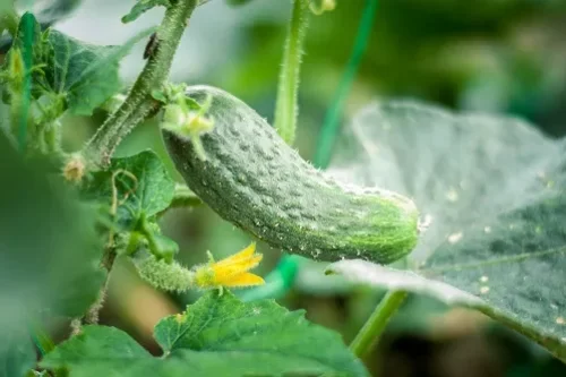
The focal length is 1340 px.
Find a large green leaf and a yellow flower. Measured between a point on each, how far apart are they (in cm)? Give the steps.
Large green leaf: pixel (214, 345), depth ≈ 47.4 cm
Yellow flower: pixel (230, 271), depth ≈ 50.9 cm
Gap across the image ≈ 2.5 cm
Depth gap = 50.9 - 47.4 = 3.5 cm
Total distance = √(gap across the image² + depth gap²) = √(2.5² + 3.5²) = 4.3 cm
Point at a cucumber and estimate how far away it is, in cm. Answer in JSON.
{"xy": [286, 190], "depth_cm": 53.7}
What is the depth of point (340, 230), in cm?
54.7
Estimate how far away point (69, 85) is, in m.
0.499
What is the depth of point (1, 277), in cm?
39.9
